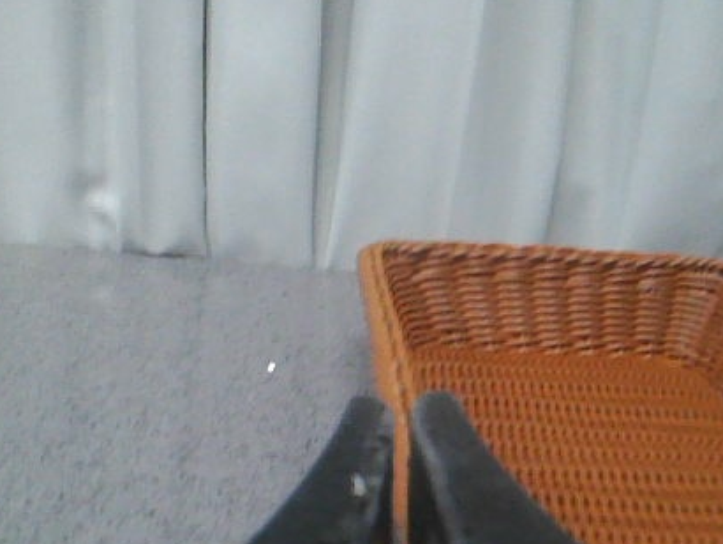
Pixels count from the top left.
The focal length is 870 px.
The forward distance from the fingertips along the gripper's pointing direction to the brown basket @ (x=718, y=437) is 27 centimetres.
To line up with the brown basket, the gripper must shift right.
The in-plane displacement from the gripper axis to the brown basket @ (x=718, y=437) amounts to 16 centimetres right and 16 centimetres down.
